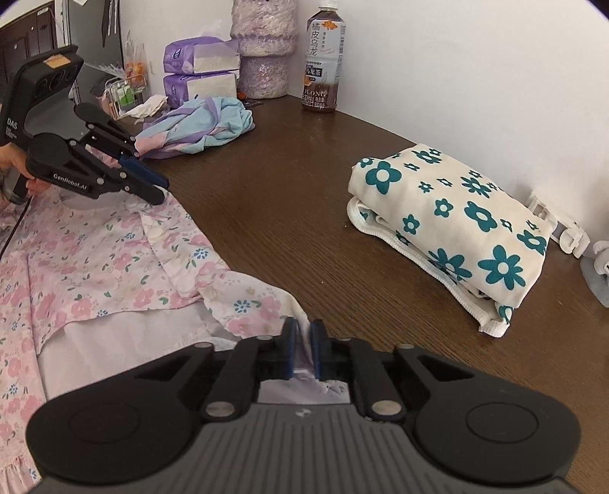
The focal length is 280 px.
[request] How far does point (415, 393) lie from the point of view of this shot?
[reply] 6.3 cm from the camera.
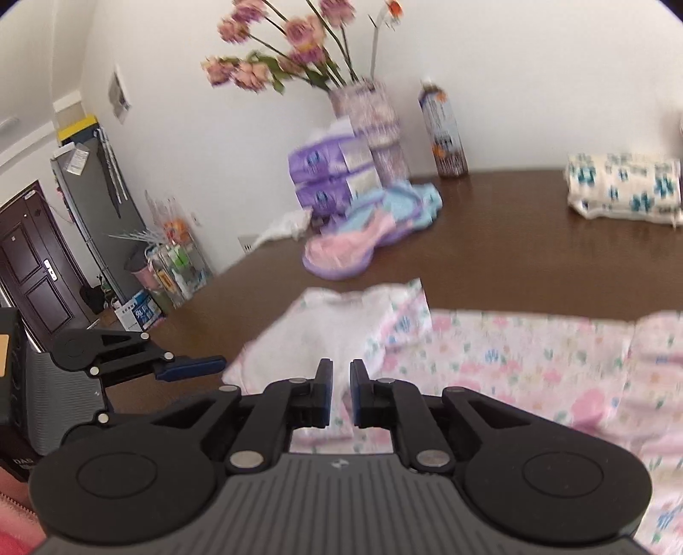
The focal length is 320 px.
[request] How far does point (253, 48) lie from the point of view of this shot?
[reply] 73.0 cm from the camera.
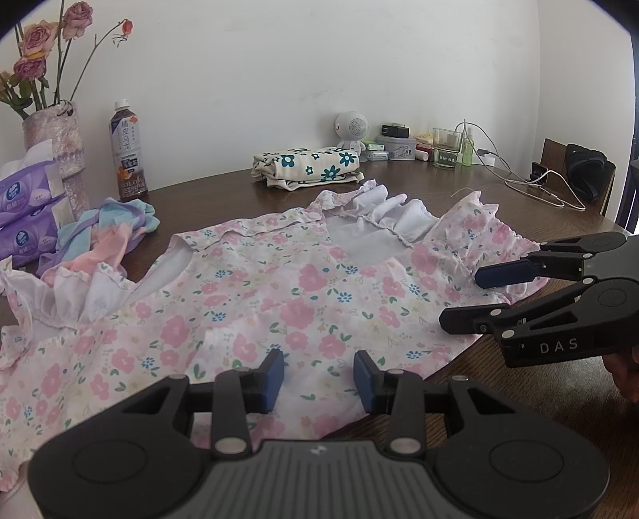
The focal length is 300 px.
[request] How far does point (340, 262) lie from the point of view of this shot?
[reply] 25.3 cm from the camera.
